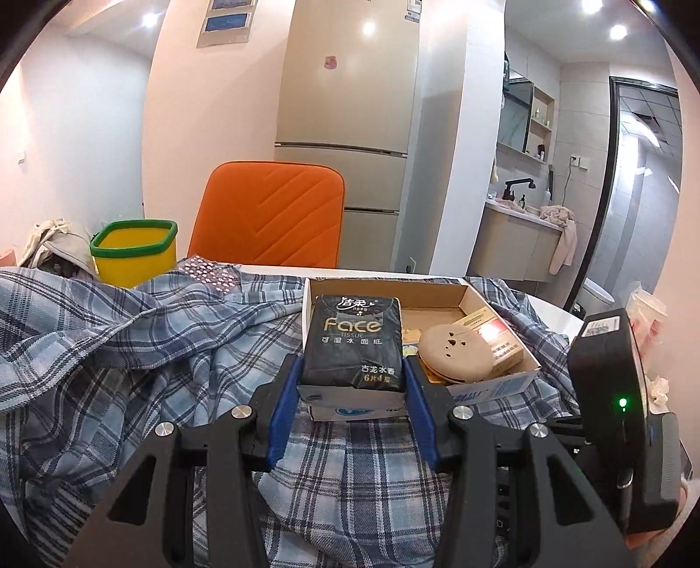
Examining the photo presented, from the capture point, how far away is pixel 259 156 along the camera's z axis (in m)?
1.30

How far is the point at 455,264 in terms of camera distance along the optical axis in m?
1.34

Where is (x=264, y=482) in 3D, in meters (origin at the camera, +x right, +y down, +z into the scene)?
(-0.056, 0.126, 0.139)

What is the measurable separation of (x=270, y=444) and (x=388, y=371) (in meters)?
0.06

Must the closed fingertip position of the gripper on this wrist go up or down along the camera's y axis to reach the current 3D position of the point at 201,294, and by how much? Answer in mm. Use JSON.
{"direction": "up", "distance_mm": 31}

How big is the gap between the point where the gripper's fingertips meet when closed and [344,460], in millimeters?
105

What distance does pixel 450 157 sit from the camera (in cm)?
108.8

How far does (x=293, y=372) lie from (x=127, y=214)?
133.10 inches

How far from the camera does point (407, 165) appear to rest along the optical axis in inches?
58.24

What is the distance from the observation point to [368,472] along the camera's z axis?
0.556ft

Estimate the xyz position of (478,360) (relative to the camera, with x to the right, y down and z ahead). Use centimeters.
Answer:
(12.8, 6.8, 23.8)

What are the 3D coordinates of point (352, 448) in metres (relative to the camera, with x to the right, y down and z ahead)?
(0.003, 0.125, 0.187)

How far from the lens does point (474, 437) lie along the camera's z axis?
0.06 m

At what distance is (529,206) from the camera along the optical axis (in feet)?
5.36

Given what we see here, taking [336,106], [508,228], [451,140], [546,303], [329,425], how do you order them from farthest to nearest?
1. [508,228]
2. [451,140]
3. [336,106]
4. [546,303]
5. [329,425]

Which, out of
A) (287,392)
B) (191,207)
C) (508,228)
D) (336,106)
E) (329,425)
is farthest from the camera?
(191,207)

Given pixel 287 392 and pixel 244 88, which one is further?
pixel 244 88

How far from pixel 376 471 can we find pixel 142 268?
0.36 metres

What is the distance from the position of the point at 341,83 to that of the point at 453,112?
57.9 centimetres

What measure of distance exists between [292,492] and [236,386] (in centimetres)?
11.2

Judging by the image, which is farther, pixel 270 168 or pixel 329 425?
pixel 270 168

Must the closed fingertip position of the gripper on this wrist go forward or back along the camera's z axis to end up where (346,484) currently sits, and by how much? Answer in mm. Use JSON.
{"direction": "forward", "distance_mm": 28}

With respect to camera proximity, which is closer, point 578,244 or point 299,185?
point 299,185

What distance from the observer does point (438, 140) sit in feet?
3.86

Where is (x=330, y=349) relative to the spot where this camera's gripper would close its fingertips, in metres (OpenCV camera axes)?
(-0.008, -0.009, -0.010)

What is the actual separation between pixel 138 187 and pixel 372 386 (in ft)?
10.80

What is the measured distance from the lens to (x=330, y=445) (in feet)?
0.61
